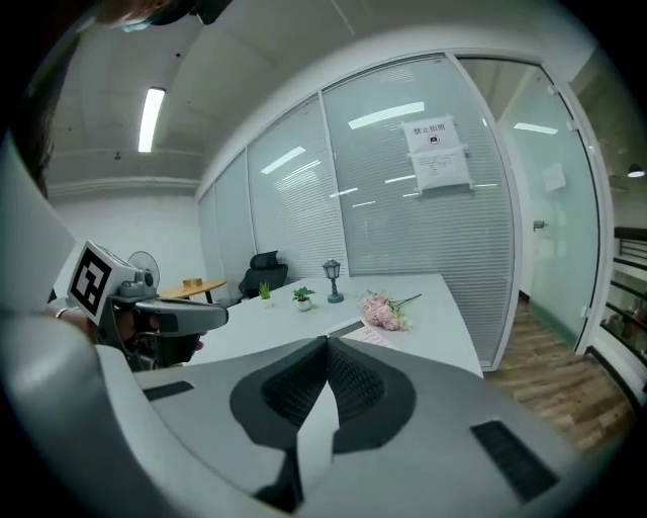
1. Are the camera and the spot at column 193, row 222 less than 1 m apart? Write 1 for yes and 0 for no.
0
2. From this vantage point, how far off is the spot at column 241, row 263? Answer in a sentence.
I'd estimate 1.97 m.
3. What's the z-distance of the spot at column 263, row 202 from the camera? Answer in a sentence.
It's 1.55 m away.
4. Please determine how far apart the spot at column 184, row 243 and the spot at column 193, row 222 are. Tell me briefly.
Somewhere around 0.54 m.
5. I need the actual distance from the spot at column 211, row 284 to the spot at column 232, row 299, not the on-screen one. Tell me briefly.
Estimated: 0.74 m.
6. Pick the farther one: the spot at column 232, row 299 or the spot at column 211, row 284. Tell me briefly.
Probably the spot at column 232, row 299.
